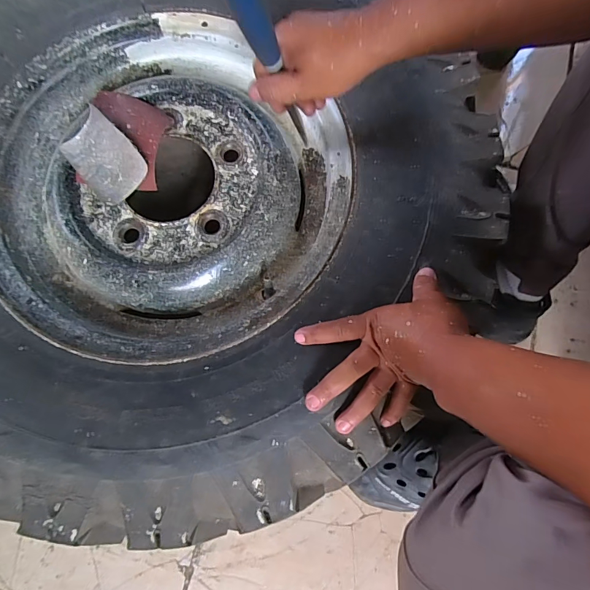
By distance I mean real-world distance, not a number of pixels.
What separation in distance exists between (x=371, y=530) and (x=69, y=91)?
2.343 ft

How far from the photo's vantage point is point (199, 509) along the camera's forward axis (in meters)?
0.353

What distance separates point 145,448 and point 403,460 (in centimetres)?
31.5

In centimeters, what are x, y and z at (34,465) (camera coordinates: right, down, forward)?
(-23.8, 15.5, 34.6)

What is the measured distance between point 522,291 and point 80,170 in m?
0.569

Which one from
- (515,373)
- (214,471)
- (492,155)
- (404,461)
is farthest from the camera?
(404,461)

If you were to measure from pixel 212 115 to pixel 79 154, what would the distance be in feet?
0.550

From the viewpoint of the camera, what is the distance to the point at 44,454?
346 millimetres

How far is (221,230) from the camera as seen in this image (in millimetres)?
454

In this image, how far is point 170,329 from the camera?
1.467ft

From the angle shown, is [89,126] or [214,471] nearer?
[214,471]

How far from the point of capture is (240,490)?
348 millimetres

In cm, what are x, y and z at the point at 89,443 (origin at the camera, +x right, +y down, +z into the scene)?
(-18.7, 13.5, 34.6)

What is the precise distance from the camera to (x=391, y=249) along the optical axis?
15.40 inches

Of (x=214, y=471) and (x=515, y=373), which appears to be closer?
(x=515, y=373)

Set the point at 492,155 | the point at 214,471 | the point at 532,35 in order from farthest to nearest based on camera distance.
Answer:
the point at 492,155 > the point at 214,471 > the point at 532,35

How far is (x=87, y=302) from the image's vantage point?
1.505 ft

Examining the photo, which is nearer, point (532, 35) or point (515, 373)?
point (515, 373)

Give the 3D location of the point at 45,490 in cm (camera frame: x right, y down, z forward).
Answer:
(-22.7, 17.8, 34.6)

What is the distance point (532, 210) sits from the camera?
44.7 centimetres

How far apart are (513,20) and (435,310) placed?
214 millimetres

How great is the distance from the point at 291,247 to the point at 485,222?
219 millimetres

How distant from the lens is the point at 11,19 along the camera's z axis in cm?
46.6
